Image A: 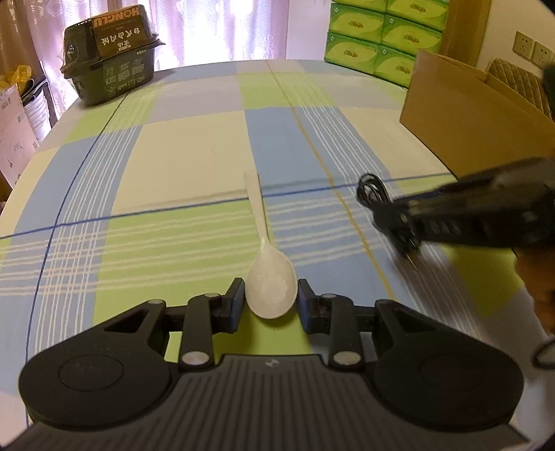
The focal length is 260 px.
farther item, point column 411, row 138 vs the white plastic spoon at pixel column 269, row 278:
point column 411, row 138
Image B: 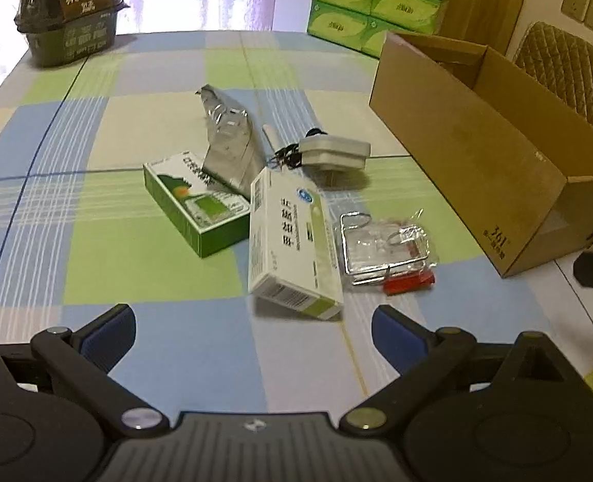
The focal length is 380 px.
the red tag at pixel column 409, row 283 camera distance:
12.5 inches
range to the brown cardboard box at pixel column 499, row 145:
13.0 inches
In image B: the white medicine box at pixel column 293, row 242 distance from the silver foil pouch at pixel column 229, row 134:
5.1 inches
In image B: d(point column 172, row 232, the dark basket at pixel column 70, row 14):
17.3 inches
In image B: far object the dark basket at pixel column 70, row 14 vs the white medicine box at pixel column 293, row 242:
the dark basket
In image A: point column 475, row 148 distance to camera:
8.9 inches
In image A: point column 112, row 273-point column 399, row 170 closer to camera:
point column 112, row 273
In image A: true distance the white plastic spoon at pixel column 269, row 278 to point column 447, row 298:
5.7 inches
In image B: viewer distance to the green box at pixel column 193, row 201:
12.5 inches
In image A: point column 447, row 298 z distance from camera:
6.5 inches
